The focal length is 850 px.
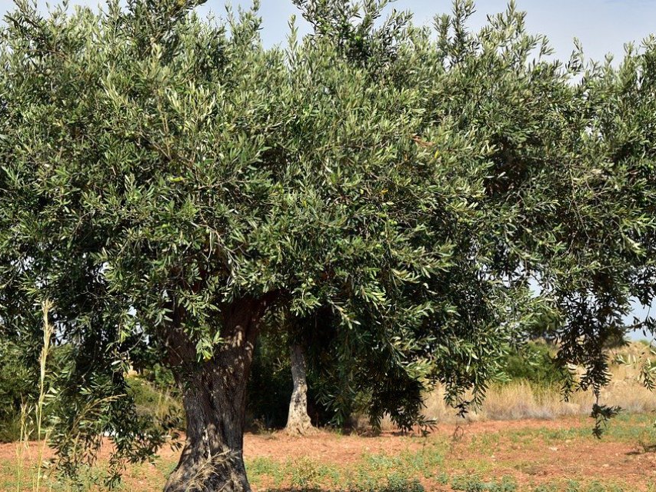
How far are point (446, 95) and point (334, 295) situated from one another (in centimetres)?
345

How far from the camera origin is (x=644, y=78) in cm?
1202

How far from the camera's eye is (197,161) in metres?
9.32

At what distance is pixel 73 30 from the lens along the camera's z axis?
35.6 feet

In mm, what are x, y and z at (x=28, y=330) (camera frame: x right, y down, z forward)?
(-3947, 1109, 11314)

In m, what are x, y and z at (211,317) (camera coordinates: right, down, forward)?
(-1.41, 0.87, 10.31)

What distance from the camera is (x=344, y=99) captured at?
10209 mm

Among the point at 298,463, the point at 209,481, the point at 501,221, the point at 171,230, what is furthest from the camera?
the point at 298,463

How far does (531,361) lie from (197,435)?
5.02 metres

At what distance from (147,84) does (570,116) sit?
19.1ft

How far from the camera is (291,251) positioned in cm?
896

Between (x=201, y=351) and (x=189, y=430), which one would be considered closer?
(x=201, y=351)

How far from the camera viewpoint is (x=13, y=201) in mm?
10475

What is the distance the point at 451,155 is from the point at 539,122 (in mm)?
2255

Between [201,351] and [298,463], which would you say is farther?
[298,463]

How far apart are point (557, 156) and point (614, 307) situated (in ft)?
9.54

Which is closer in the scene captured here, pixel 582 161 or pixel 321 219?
pixel 321 219

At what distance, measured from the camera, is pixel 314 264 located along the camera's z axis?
9.14 meters

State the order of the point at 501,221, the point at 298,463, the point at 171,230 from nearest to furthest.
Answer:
1. the point at 171,230
2. the point at 501,221
3. the point at 298,463

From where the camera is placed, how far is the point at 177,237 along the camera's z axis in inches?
351

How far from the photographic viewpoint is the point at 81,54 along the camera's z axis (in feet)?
35.0

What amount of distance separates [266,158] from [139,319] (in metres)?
2.38

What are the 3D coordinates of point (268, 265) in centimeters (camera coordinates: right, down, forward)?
(-64, 21, 912)
